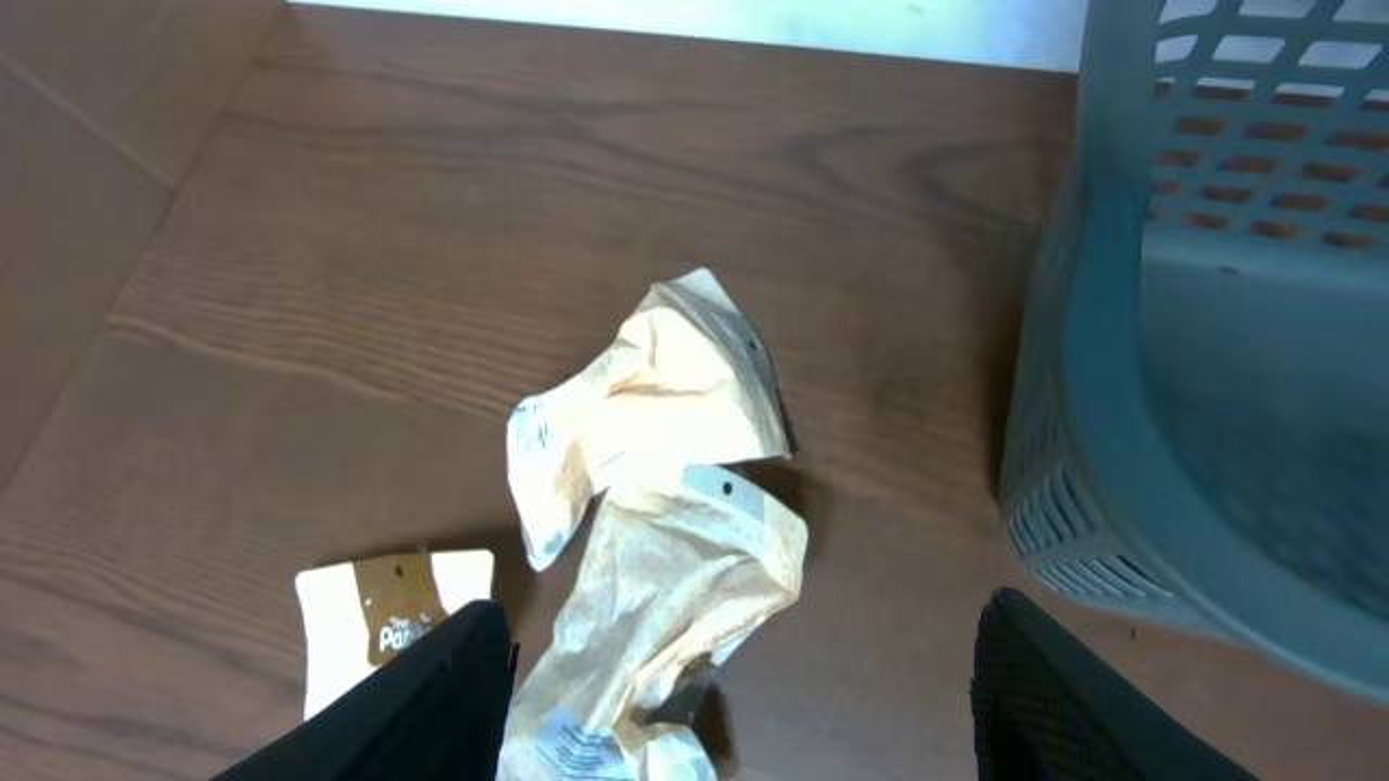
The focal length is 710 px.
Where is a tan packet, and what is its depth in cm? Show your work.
Position in the image: (673, 402)
Endpoints: (508, 468), (764, 350)
Size in pixels = sqrt((764 - 508)^2 + (468 - 350)^2) = 282 px
Physical size ≈ 17.7 cm
Distance = focal length * physical size / size in pixels = 710 * 17.7 / 282 = 44.6 cm
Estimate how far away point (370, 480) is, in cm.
48.2
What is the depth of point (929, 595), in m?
0.410
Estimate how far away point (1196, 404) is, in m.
0.395
